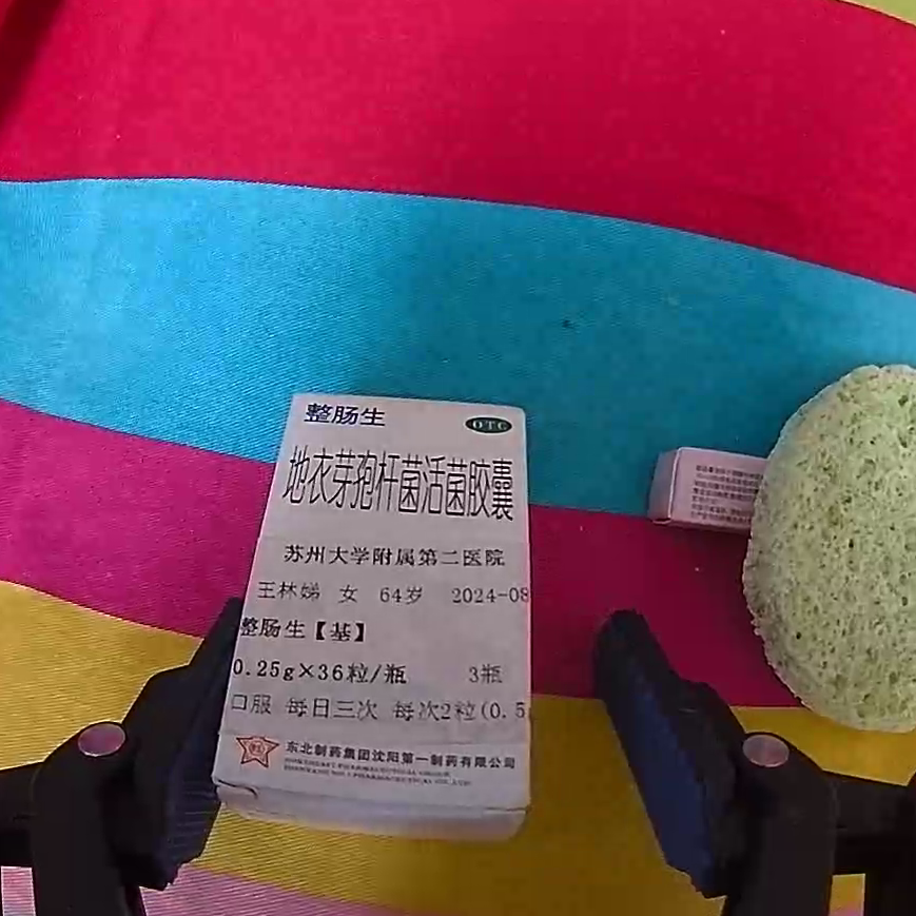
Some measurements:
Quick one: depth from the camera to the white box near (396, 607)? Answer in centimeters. 9.1 cm.
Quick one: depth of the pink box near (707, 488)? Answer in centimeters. 12.2 cm.
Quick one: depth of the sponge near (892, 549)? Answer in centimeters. 10.3 cm.
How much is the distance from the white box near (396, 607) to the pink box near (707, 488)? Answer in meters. Roughly 0.069 m in a straight line.
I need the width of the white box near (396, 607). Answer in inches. I'd put it at 1.6 in.
